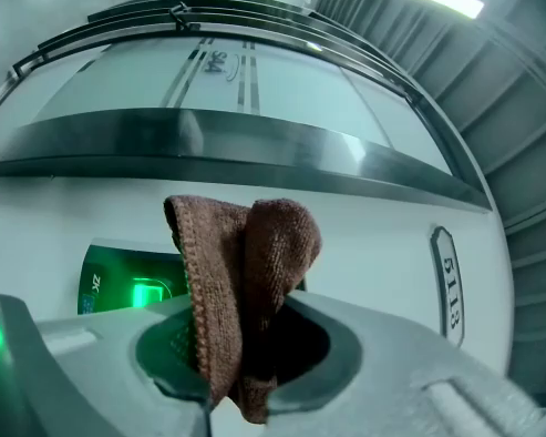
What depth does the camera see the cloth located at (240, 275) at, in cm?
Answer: Maybe 7.9 cm.
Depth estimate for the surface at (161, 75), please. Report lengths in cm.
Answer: Somewhere near 28.9 cm.
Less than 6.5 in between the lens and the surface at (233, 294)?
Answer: Yes.
